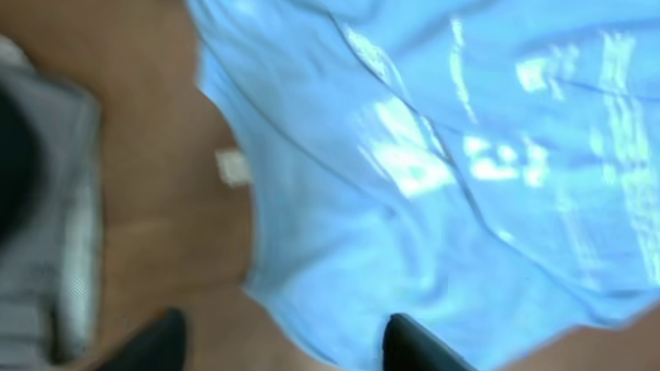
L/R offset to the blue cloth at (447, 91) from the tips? 5.2 inches right or so.
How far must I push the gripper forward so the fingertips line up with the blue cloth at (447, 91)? That'd be 10.5 inches.
